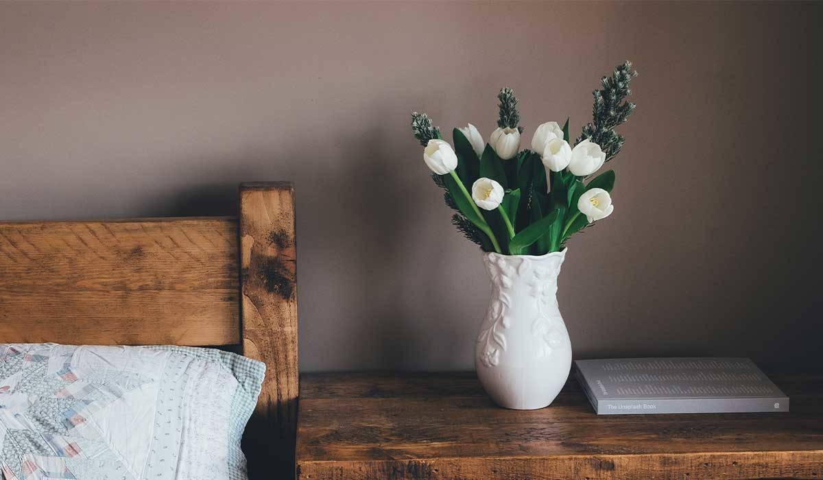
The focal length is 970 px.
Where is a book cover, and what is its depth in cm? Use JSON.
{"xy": [678, 385], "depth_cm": 129.2}
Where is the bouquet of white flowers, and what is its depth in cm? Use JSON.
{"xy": [527, 176], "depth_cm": 123.8}
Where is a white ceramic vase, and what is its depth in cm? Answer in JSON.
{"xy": [523, 332], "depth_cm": 123.8}
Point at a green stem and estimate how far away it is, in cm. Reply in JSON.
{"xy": [477, 212], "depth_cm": 121.3}
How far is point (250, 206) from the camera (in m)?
1.27
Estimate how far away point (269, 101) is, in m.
1.35
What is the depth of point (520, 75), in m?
1.37
